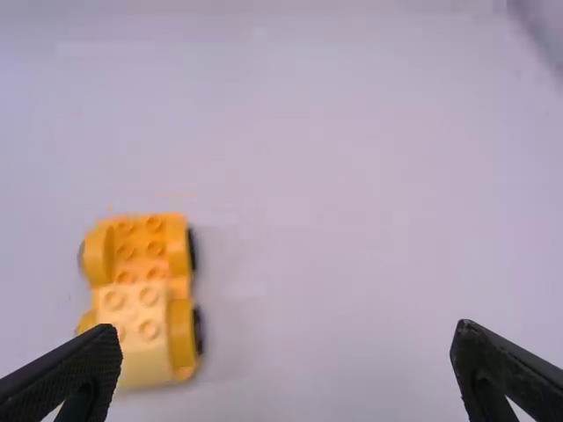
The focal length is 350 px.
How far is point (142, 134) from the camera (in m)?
0.255
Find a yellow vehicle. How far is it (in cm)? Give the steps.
Pixel: (135, 258)
Opposite edges: (129, 216), (144, 387)
Size in the image = √((144 - 129)² + (387 - 216)²) = 172 px
Actual size ≈ 9.0 cm
Depth = focal length × actual size / size in the image = 350 × 9.0 / 172 = 18.3 cm
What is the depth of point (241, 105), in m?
0.277
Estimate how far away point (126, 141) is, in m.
0.251
